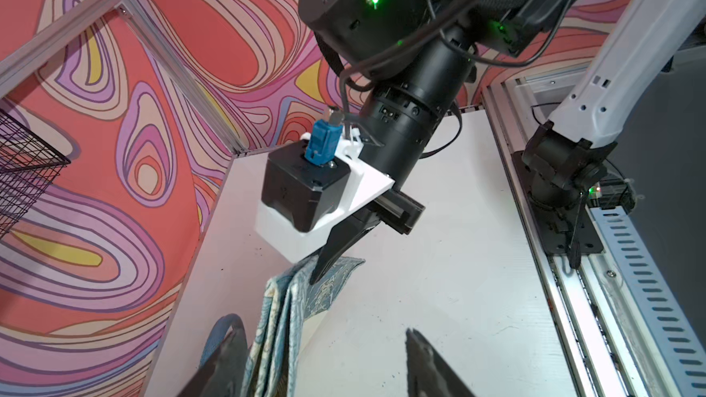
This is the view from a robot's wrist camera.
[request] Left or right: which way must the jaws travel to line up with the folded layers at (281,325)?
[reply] left
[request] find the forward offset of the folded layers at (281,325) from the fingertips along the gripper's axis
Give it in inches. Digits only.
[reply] 1.6
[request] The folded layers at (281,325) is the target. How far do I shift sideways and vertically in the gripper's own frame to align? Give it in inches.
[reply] left: 0.9 / down: 1.6
